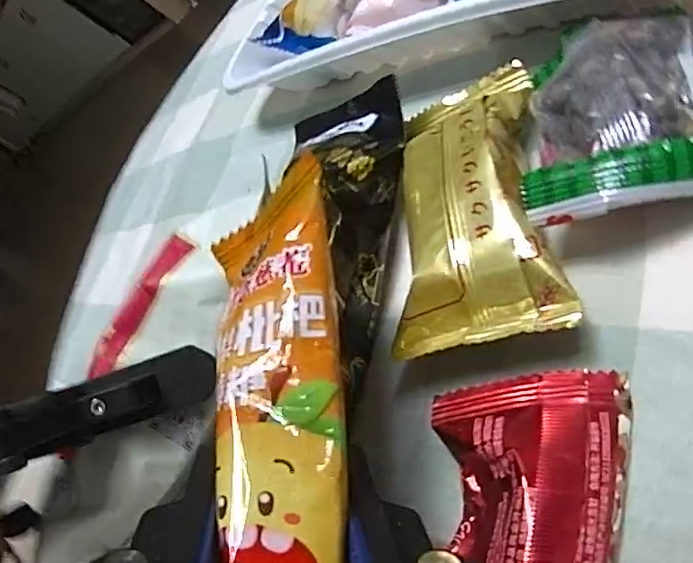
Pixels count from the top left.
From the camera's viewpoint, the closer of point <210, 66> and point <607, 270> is point <607, 270>.
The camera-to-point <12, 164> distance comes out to 4.286 m.
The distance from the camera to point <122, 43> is 2.913 m.
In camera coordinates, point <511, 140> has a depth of 0.143 m.
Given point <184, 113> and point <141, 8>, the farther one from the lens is point <141, 8>.
